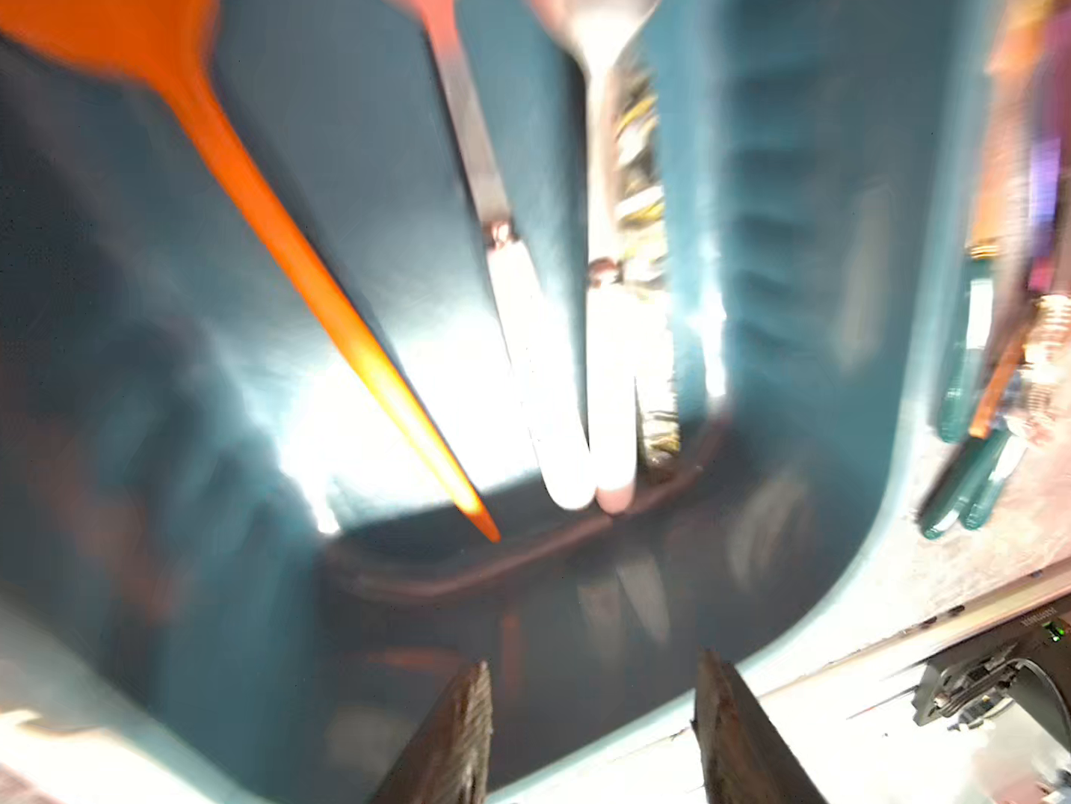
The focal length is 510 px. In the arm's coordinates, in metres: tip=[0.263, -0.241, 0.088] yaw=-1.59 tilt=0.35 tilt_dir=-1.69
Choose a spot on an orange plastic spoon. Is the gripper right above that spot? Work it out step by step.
Orange plastic spoon: pixel (115, 15)
Going straight down, the gripper lands at: (511, 458)
Offset right in the picture ≈ -0.060 m
Offset up in the picture ≈ 0.103 m
Picture right, in the arm's axes = (cos(yaw), sin(yaw)) = (cos(-1.59), sin(-1.59)) = (-0.019, -1.000)
Picture up, in the arm's axes = (-sin(yaw), cos(yaw)) = (1.000, -0.019)
Move = offset right × picture right + offset up × picture up = -0.060 × (-0.019, -1.000) + 0.103 × (1.000, -0.019) = (0.104, 0.058) m
Target = tip + move = (0.263, -0.241) + (0.104, 0.058) = (0.367, -0.183) m
Length of the move = √(0.104² + 0.058²) = 0.119 m
Lined up (within 0.02 m)? 0.119 ≥ 0.02, so no
